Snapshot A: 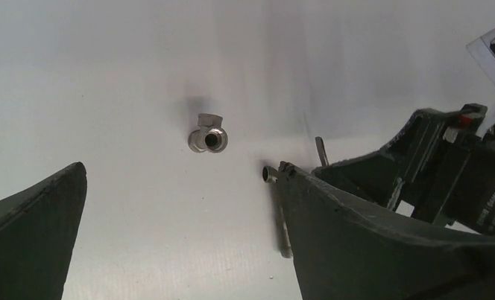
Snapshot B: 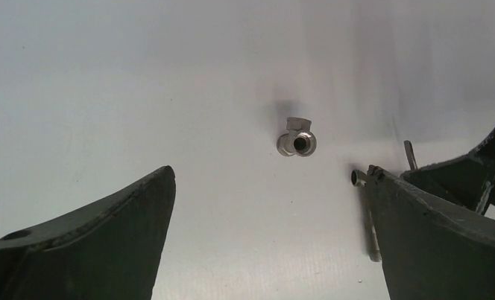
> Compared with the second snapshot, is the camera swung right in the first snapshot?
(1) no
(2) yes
(2) yes
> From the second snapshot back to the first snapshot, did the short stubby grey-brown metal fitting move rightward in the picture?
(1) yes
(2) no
(2) no
